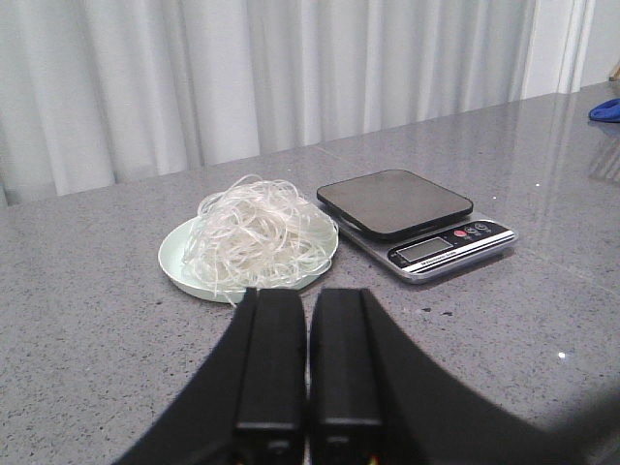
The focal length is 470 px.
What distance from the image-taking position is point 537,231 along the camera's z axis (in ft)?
1.760

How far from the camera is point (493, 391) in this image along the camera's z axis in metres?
0.329

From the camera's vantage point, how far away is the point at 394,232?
1.544 feet

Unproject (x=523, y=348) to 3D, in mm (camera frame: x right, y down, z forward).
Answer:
(163, 105, 368)

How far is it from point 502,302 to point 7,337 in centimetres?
42.7

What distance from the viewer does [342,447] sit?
0.251ft

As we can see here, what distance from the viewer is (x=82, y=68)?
65.7 centimetres

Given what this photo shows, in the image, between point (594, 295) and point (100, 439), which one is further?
point (594, 295)

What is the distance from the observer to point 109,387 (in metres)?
0.351

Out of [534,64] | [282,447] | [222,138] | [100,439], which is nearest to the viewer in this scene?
[282,447]

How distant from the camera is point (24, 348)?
0.394 metres

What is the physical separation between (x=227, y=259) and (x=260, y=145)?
0.447 metres

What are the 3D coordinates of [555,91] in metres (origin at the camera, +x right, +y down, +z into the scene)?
(0.595, -0.290, 1.165)

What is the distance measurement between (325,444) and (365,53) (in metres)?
0.871

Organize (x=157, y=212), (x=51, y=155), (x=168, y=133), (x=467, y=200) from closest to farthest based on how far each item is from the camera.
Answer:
(x=467, y=200), (x=157, y=212), (x=51, y=155), (x=168, y=133)

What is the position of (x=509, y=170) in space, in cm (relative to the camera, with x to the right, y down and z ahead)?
(29.5, -6.0, 71.1)

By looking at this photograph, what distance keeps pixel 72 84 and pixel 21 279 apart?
29.2 centimetres

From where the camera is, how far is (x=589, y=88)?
1196mm

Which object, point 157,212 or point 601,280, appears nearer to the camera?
point 601,280

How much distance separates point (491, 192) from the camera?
640 mm

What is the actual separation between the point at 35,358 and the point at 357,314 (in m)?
0.371

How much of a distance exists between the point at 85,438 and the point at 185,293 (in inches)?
6.39

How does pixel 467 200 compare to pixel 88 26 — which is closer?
pixel 467 200
